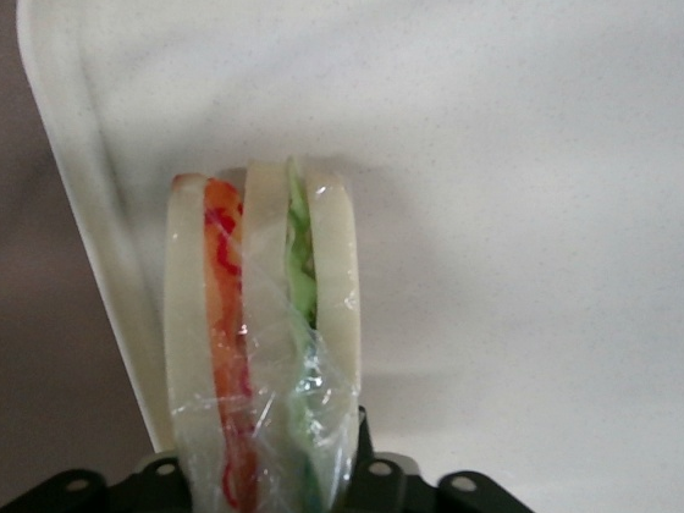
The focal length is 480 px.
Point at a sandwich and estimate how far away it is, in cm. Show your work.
Position in the image: (264, 308)
Edges: (166, 361), (359, 361)
Size in pixels = 359 - 166 = 193 px
Physical size ≈ 4.5 cm
Distance from the camera = focal length × physical size / size in pixels = 480 × 4.5 / 193 = 11.2 cm
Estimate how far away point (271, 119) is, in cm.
14.4
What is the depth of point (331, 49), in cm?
13.6
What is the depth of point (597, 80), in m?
0.137
